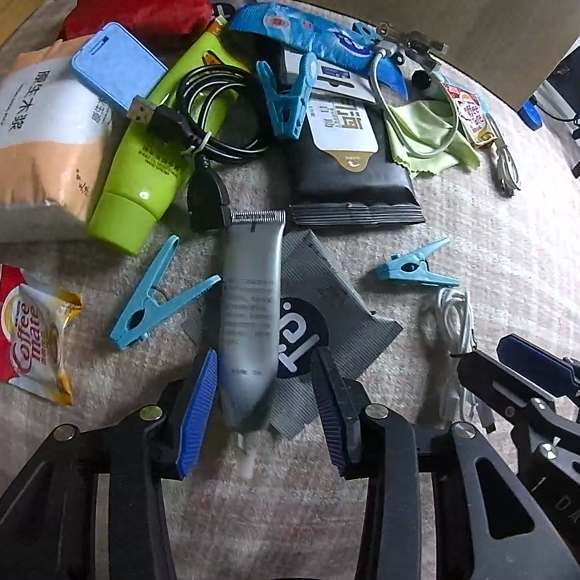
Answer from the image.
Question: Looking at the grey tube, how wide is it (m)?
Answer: 0.025 m

